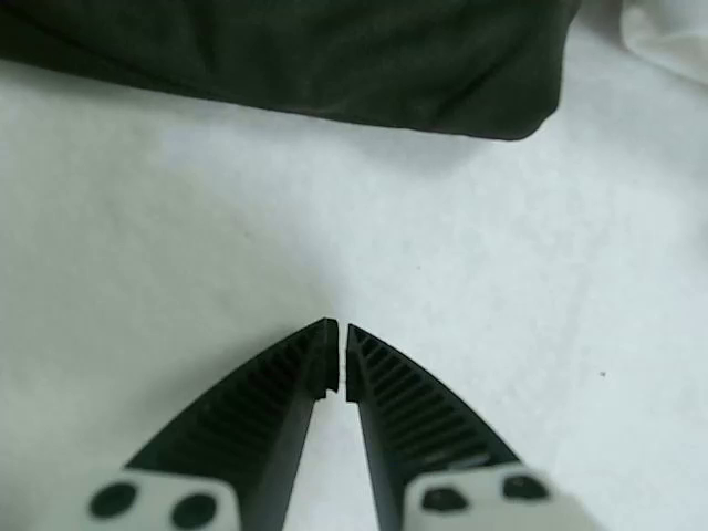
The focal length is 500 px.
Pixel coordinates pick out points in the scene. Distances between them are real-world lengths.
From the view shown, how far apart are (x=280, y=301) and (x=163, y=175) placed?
0.144 ft

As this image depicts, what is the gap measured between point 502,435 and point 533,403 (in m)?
0.013

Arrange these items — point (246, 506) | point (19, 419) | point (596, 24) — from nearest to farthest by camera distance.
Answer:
point (246, 506)
point (19, 419)
point (596, 24)

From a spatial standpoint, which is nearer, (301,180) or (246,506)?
(246,506)

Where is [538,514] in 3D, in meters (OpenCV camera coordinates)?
(0.024, 0.035, 0.070)

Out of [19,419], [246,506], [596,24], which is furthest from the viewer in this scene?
[596,24]

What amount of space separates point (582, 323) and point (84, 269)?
13.6cm

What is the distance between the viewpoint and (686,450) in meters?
0.152

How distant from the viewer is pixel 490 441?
8.8cm

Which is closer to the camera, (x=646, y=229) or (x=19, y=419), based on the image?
(x=19, y=419)

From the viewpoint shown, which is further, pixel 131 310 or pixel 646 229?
pixel 646 229

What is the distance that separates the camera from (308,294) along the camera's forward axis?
13.4cm

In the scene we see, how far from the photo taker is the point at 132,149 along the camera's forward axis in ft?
0.414

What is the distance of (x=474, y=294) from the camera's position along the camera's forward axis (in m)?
0.141

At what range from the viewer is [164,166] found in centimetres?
12.7

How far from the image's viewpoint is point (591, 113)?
0.145 m

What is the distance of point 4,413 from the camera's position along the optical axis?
12.2 cm

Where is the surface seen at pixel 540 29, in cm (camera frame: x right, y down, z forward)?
(4.3, -5.8, 12.3)

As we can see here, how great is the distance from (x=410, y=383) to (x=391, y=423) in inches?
0.54

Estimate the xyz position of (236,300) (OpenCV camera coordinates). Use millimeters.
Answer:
(-34, 9, 131)

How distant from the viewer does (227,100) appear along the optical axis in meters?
0.128

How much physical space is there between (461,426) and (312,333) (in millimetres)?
47

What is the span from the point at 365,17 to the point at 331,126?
0.028 metres
